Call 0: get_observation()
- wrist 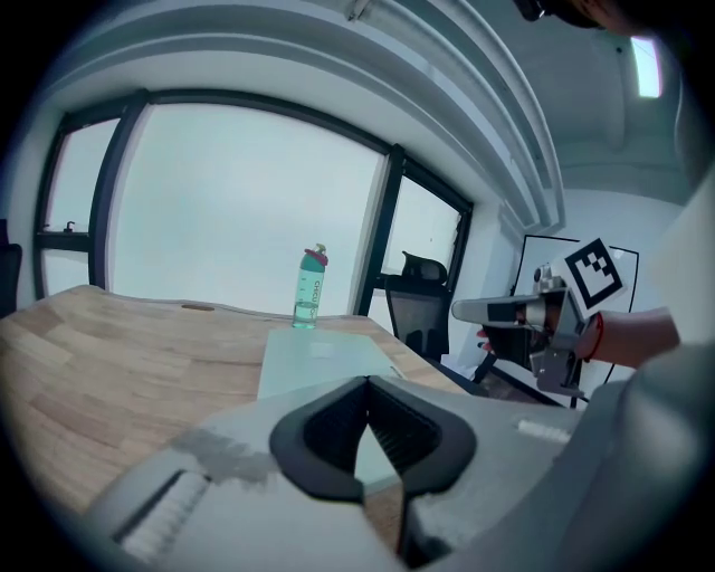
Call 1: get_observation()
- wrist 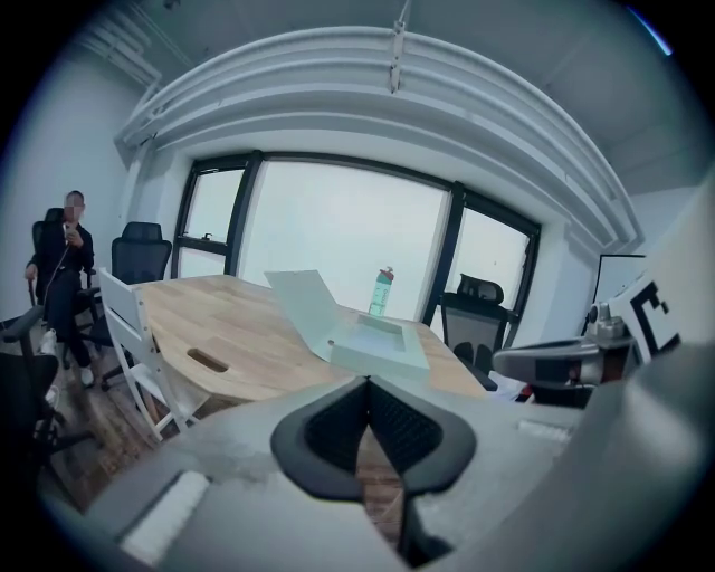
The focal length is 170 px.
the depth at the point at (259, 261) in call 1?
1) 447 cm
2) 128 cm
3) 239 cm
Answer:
2
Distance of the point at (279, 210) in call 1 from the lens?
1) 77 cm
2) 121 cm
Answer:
2
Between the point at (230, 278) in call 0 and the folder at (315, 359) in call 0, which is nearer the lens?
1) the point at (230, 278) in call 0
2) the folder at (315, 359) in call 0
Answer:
2
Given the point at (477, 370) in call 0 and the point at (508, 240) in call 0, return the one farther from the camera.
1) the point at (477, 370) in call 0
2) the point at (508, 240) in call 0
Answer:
2
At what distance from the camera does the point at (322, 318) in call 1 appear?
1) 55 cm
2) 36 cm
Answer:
1
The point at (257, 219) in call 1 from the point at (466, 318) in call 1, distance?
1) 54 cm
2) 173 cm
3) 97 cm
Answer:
2
